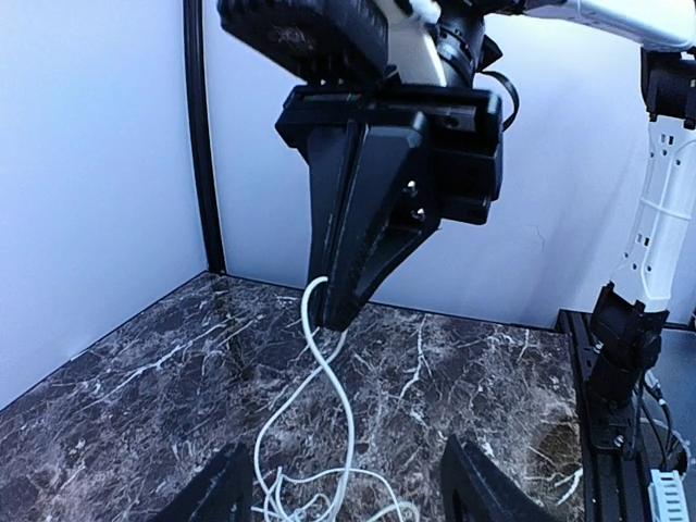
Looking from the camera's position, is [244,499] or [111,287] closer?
[244,499]

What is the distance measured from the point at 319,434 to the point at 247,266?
510mm

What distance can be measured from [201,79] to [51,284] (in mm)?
488

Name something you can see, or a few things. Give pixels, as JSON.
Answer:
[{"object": "hanging cable", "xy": [327, 381]}]

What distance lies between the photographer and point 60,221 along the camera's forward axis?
471mm

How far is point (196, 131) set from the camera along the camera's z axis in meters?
0.706

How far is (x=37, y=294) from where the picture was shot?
0.443 meters

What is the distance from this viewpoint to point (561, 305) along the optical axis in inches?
22.57

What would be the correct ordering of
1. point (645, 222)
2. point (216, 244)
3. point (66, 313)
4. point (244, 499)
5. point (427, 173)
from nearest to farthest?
point (244, 499) → point (427, 173) → point (645, 222) → point (66, 313) → point (216, 244)

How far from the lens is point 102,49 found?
0.466 meters

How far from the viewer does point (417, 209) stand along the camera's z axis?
0.159 metres

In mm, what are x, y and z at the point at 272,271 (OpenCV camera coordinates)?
(-143, 19, 795)

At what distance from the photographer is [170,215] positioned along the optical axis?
27.55 inches

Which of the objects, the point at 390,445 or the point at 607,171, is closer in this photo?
the point at 390,445

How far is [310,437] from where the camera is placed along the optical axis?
372mm

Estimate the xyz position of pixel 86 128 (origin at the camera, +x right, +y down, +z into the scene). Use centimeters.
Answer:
(-41.0, -21.7, 48.3)

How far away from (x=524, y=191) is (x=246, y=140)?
52.1cm

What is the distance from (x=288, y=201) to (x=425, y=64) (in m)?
0.584
